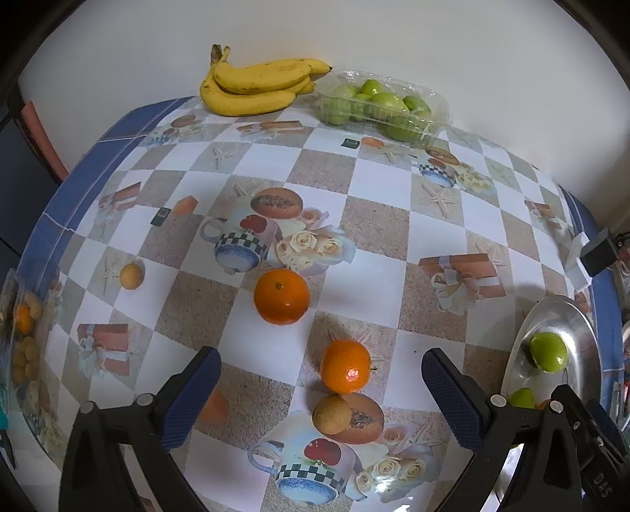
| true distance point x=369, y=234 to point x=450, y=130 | 29 centimetres |
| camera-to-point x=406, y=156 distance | 27 centimetres |
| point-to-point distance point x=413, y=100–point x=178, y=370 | 46 centimetres |
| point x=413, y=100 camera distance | 28 centimetres |
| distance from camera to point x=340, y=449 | 14 centimetres |
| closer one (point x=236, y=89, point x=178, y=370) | point x=178, y=370 |
